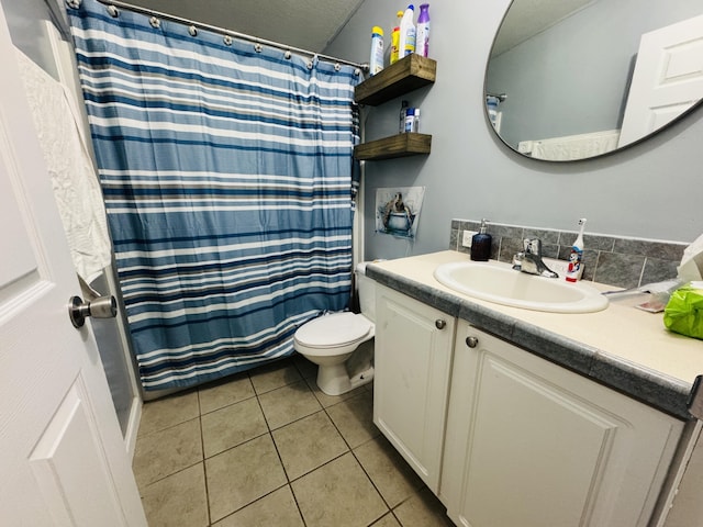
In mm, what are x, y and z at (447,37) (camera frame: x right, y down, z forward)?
(436, -1023, 1251)

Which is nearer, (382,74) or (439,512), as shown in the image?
(439,512)

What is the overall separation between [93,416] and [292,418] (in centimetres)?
107

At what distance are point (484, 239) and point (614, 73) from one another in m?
0.62

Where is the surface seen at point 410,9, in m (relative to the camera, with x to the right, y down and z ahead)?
(0.27, -1.19, 1.29)

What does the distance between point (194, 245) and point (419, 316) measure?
1230mm

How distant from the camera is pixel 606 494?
1.77 feet

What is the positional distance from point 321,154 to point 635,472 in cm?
176

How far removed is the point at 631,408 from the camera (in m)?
0.49

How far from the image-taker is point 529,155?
104cm

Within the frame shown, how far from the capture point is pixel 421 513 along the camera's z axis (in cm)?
105

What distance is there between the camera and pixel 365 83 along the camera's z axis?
5.10ft

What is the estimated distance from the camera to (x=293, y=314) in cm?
189

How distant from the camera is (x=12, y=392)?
342mm

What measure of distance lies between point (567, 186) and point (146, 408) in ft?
7.46

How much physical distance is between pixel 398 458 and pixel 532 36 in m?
1.78

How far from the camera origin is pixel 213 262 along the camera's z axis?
1.54m

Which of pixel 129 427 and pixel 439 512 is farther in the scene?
pixel 129 427

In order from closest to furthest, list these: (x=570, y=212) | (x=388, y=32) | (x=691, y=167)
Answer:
(x=691, y=167)
(x=570, y=212)
(x=388, y=32)

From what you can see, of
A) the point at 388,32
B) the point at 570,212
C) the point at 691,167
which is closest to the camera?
the point at 691,167

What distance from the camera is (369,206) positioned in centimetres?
195

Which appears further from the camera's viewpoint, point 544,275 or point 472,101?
point 472,101

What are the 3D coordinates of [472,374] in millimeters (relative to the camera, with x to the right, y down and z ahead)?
(345, 317, 784)
